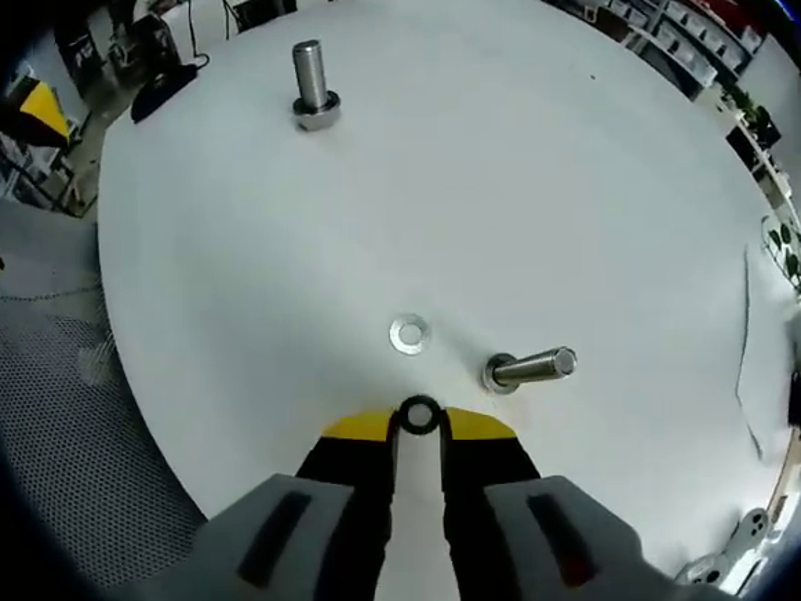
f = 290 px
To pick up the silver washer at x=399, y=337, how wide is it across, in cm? 1.9 centimetres, roughly.
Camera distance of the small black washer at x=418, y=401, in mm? Roughly 123 millimetres from the viewpoint.
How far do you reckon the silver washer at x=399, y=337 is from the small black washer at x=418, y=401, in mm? That's roughly 32 millimetres.
